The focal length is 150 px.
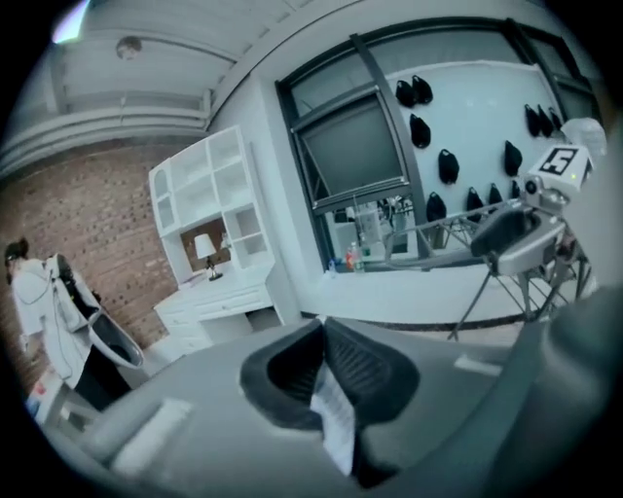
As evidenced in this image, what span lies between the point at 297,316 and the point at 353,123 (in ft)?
5.932

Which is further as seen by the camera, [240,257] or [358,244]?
[358,244]

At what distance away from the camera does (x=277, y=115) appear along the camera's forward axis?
3.614 ft

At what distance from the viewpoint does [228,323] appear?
108.3 cm

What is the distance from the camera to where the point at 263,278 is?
830 millimetres

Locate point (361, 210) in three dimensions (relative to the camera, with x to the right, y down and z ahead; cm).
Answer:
(40.3, -33.5, 133.6)

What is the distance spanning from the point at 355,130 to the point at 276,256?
4.231 ft

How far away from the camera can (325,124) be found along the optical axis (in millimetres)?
1139

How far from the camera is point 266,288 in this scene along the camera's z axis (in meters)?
0.792

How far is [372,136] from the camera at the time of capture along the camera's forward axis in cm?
102.9

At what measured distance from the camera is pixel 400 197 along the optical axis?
106.2 cm

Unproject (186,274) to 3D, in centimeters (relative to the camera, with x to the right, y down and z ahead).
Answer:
(-132.3, 28.9, 116.7)

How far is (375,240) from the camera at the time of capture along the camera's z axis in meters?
1.387

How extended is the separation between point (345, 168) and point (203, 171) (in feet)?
4.438

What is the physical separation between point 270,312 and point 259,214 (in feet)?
4.261

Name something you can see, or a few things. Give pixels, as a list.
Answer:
- cloth (335, 417)
